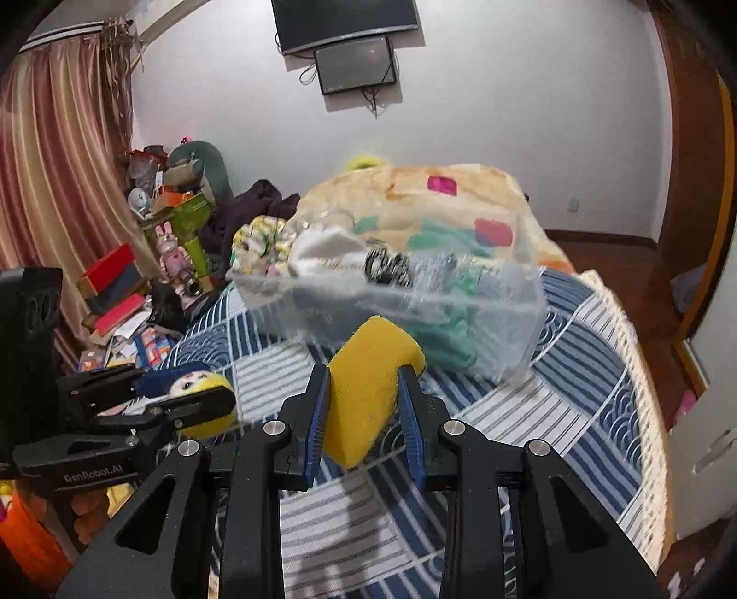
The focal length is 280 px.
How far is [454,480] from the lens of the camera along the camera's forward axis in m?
0.062

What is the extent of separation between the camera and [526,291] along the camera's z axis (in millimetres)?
174

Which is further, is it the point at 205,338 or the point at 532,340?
the point at 205,338

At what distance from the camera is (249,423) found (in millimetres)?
194

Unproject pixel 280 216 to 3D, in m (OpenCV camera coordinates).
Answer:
(-0.228, -0.260, 0.772)

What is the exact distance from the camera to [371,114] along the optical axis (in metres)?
1.256

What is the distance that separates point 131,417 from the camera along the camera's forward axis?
0.293 feet

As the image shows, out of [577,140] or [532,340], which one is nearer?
[532,340]

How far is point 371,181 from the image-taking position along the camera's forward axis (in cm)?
77.3

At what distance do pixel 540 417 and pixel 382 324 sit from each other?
0.133 meters

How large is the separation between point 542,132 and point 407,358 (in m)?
1.682

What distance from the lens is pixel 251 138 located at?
141.5cm

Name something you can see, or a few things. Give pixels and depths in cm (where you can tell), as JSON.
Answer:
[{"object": "yellow sponge", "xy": [369, 392], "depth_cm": 11.0}, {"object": "blue patterned bedspread", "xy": [576, 392], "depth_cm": 15.8}, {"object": "clear bin", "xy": [406, 318]}]

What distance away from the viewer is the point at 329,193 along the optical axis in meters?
0.805

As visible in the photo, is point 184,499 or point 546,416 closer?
point 184,499

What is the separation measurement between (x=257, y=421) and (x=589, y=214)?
1997 mm

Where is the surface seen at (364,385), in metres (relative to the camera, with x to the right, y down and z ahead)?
(0.002, 0.032, 0.112)

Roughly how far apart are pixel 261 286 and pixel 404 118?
1438 millimetres
